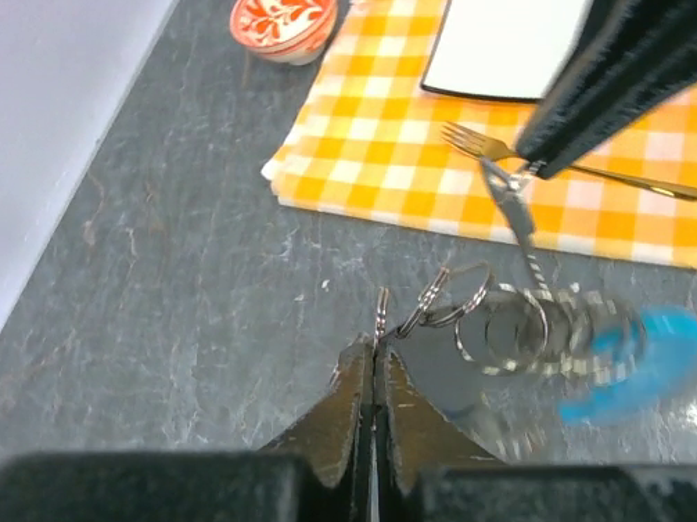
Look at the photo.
[INFO] point [229, 252] depth from viewpoint (metres): 0.52
[INFO] closest between point [629, 111] and point [269, 362]: point [629, 111]
[INFO] distance from camera to point [300, 387] (metres): 0.44
[INFO] point [618, 229] or point [338, 9] in front: point [618, 229]
